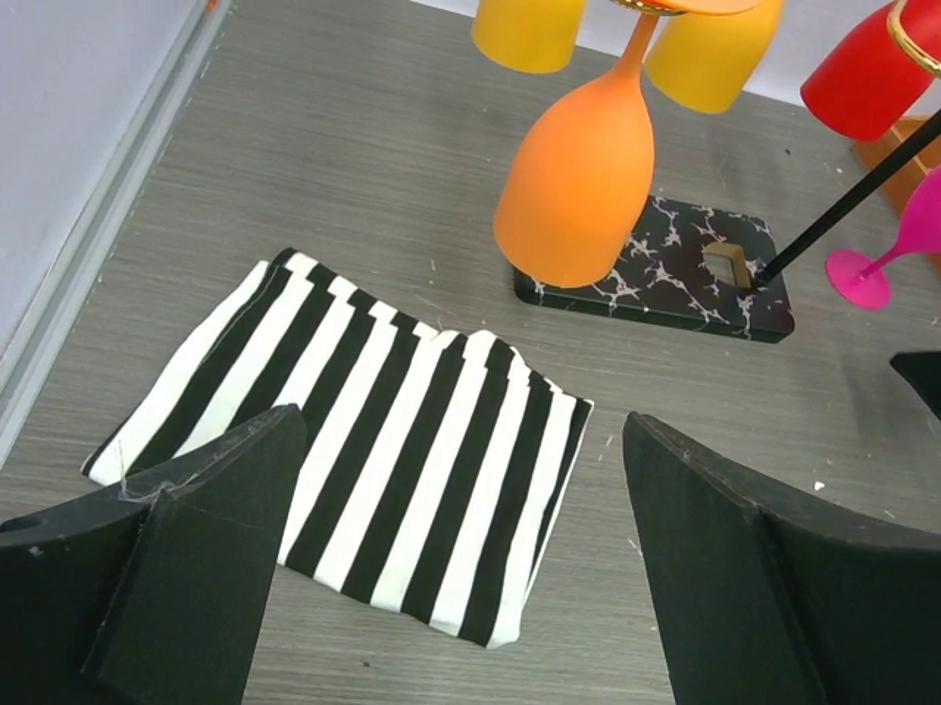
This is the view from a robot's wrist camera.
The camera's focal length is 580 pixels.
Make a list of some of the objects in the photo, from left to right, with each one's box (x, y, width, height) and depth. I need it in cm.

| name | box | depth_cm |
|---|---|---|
| black and white striped cloth | [82, 250, 511, 396] | 40.0 |
| yellow plastic cup | [472, 0, 115, 73] | 42.2 |
| orange plastic cup | [494, 16, 163, 272] | 28.9 |
| yellow plastic cup | [645, 0, 139, 113] | 43.6 |
| red plastic cup | [801, 0, 140, 141] | 45.9 |
| pink plastic goblet | [826, 169, 115, 141] | 59.6 |

